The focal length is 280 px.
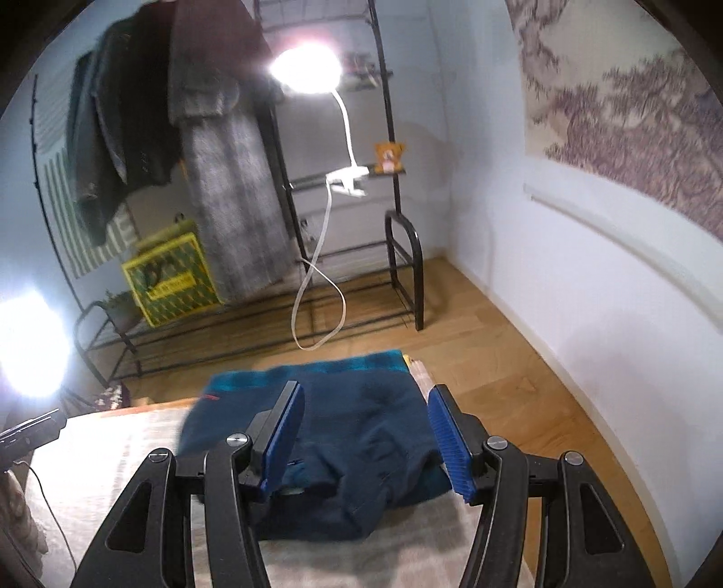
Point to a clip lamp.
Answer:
(312, 68)

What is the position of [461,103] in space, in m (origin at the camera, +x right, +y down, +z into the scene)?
(0.423, -0.895, 0.896)

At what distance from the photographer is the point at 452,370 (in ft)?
2.87

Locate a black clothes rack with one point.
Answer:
(397,253)

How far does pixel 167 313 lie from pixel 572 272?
4.472 feet

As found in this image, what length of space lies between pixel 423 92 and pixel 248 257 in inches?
45.29

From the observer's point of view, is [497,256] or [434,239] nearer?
[497,256]

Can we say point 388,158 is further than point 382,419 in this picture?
Yes

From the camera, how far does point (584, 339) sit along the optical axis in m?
0.67

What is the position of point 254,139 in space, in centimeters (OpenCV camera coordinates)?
(-28.8, -46.2, 60.4)

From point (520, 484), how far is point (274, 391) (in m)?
0.35

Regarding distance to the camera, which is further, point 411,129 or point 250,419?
point 411,129

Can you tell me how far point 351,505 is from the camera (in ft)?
0.76

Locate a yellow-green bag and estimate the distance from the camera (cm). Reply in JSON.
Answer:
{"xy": [171, 276], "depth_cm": 77.7}

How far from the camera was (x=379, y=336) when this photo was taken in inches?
42.35

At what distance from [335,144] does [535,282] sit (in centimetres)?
97.7

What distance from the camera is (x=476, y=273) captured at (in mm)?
1262

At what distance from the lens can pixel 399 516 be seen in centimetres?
25.4

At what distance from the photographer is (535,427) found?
63.8 cm

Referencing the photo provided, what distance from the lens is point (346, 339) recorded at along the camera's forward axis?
3.543ft
